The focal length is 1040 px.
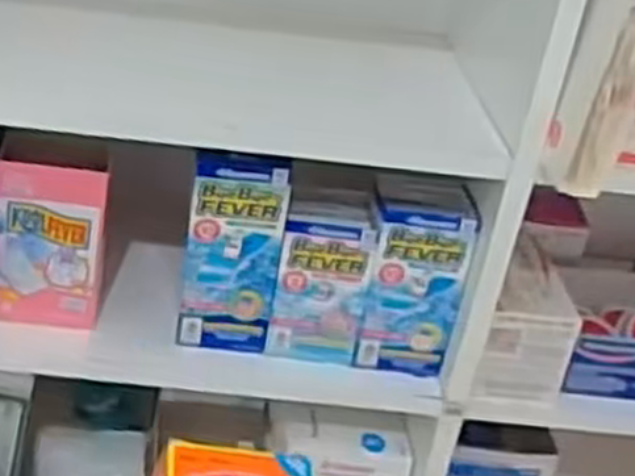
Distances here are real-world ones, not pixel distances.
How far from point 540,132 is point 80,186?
34.4 cm

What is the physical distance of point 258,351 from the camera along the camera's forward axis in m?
0.869

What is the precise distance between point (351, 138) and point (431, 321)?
6.50 inches

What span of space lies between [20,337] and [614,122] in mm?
482

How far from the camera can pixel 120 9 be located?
939 millimetres

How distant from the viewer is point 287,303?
84.3 cm

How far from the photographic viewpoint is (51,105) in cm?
77.7

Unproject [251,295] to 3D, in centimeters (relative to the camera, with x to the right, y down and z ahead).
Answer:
(-5.3, 4.5, 84.2)

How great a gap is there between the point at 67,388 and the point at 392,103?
0.476 meters

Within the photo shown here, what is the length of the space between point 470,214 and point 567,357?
140 mm

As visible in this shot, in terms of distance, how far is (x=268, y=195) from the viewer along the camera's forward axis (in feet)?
2.609

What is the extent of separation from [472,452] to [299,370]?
0.921 feet

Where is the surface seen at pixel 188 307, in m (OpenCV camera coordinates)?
(-0.104, 0.055, 0.839)

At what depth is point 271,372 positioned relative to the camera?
0.885 metres

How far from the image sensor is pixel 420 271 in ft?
2.747

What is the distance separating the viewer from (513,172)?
767mm

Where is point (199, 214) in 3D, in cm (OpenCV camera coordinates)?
(-9.1, -1.8, 79.7)

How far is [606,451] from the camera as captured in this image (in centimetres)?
106.7
